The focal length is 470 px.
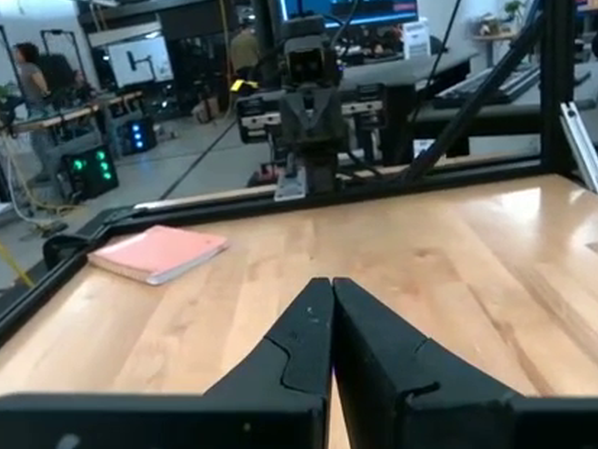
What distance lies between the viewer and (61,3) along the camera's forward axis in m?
4.984

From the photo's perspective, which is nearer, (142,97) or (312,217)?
(312,217)

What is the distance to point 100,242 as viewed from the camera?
0.727 meters

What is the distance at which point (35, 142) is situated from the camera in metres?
4.238

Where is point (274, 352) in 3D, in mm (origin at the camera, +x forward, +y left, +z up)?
(70, 4, -19)

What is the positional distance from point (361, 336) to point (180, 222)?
0.723 metres

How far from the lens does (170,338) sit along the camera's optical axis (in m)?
0.459

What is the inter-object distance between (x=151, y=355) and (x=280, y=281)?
16.4cm

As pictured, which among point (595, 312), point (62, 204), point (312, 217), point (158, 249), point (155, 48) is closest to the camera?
point (595, 312)

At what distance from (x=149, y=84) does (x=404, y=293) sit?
17.054ft

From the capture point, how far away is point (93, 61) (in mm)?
4982

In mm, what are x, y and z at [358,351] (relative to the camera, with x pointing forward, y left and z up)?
(79, -10, -21)

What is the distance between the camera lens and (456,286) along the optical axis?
0.466 m

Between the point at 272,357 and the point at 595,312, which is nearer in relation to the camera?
the point at 272,357

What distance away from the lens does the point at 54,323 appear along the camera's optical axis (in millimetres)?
521

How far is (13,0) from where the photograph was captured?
4729 millimetres

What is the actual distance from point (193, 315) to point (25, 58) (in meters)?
4.832

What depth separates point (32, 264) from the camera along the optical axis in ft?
10.132

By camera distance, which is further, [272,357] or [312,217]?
[312,217]

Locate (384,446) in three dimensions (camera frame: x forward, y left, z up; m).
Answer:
(0.067, -0.012, -0.032)

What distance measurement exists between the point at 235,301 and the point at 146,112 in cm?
513.2

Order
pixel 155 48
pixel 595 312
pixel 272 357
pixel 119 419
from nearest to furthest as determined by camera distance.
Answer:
pixel 119 419 → pixel 272 357 → pixel 595 312 → pixel 155 48

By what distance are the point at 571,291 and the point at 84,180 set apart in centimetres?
459.1
